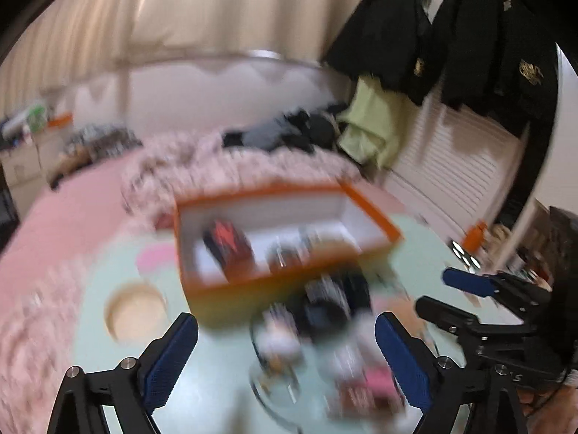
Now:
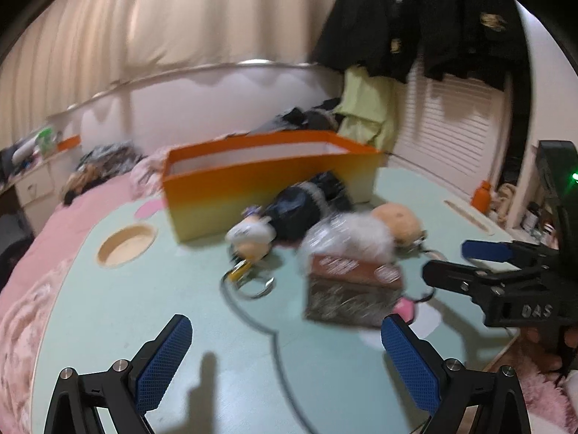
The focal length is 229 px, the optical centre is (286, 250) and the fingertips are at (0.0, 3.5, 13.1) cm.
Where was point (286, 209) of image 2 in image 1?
[312, 321]
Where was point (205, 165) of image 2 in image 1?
[217, 219]
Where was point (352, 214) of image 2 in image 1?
[370, 318]
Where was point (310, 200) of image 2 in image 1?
[335, 308]
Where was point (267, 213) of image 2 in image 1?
[289, 312]
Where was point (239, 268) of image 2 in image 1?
[269, 377]
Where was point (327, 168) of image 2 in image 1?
[352, 265]
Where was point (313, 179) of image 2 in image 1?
[336, 276]
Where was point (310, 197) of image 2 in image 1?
[335, 306]
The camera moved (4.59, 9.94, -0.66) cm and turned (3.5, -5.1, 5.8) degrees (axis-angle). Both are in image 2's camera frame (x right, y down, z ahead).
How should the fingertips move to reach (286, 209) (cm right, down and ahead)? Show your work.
Same point in image 1: (312, 321)
Lens distortion: small
Without the rotation = (312, 321) rotated by (-3.5, 5.1, -5.8) degrees = (342, 334)
Disparity in y = 334 - 209 = 125 px
Pixels from centre = 334 - 250 = 84 px
Depth = (focal length · move down - pixels from centre · move ahead) / disparity = (229 · 9.94 - 84 · (-0.66)) / 125 = (2276.26 - (-55.44)) / 125 = 2331.7 / 125 = 18.7 cm
Right of the camera ≈ 0.0 cm
Down from the camera ≈ -3.5 cm
Offset = (right, down, depth) - fingertips = (0.0, -3.5, 18.7) - (0.0, 3.5, 13.1) = (0.0, -7.0, 5.6) cm
Between the fingers? no
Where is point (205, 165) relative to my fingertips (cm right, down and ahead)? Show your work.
Same point in image 1: (217, 219)
Lens distortion: too large to triangulate
Estimated depth ≈ 27.9 cm
Right of the camera ≈ -10.9 cm
Down from the camera ≈ -11.5 cm
Offset = (right, down, depth) - fingertips = (-10.9, -11.5, 27.9) - (0.0, 3.5, 13.1) = (-10.9, -15.0, 14.8) cm
Between the fingers? no
